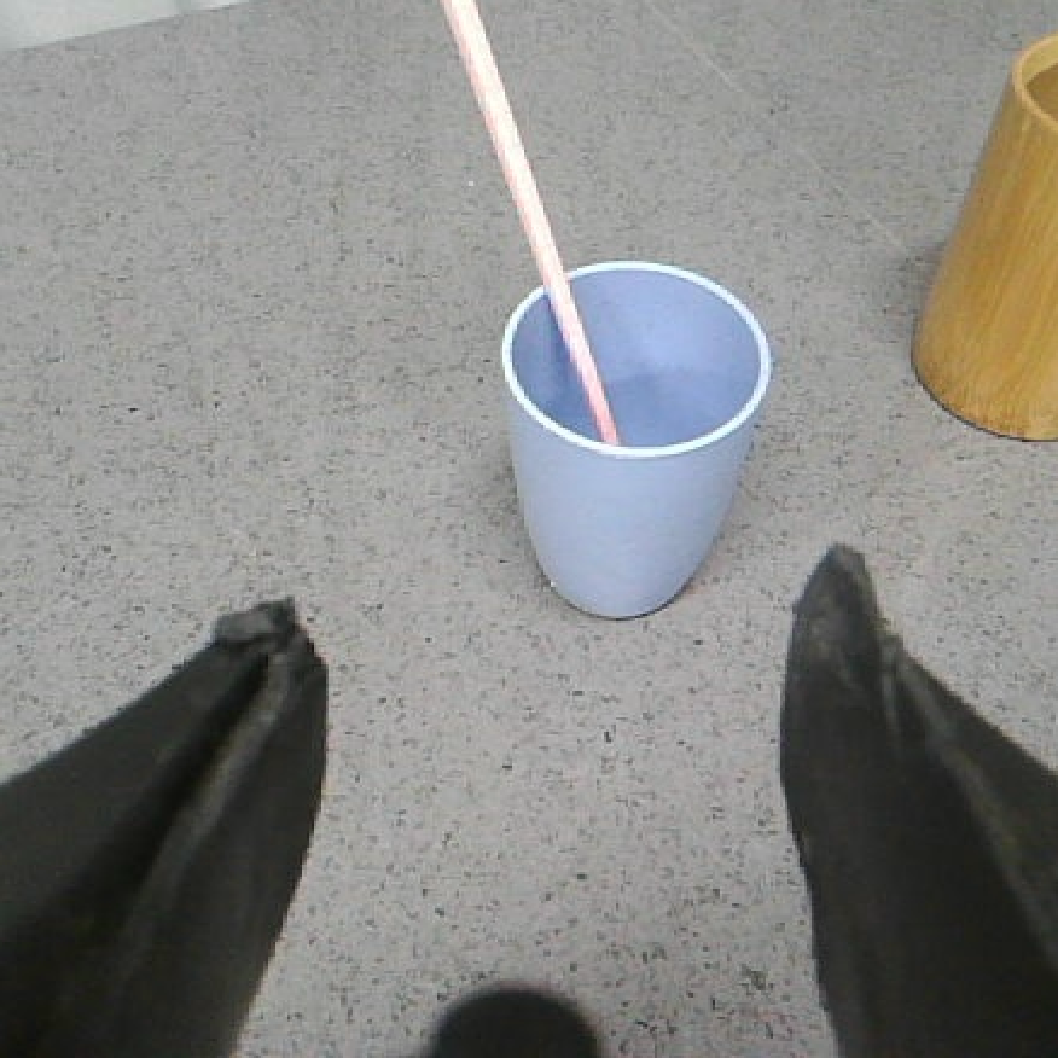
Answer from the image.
### In the camera's view, which way would the bamboo cylinder at pixel <1020, 363> need to slide to line up with the blue cup: left or right?
left

### Which way, left or right, should the view swing so the shot moves off the blue cup and onto the bamboo cylinder at pixel <1020, 363>?
right

